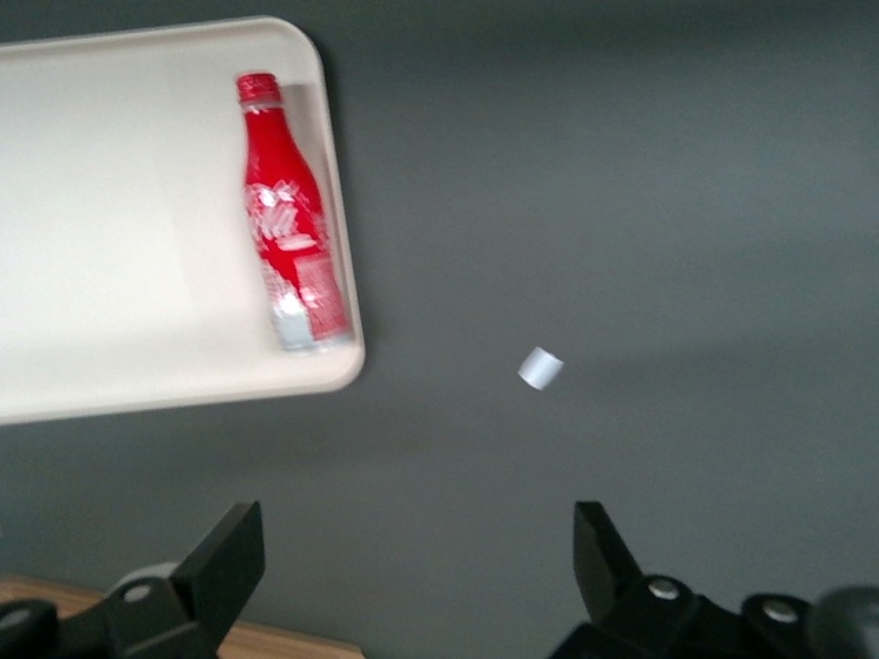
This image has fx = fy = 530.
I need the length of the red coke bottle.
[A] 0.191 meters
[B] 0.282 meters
A
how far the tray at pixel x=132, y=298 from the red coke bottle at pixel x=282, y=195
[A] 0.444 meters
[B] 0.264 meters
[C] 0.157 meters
C
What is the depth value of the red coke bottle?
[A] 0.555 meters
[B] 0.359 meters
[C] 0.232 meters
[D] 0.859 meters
B
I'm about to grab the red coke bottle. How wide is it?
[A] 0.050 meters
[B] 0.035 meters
A
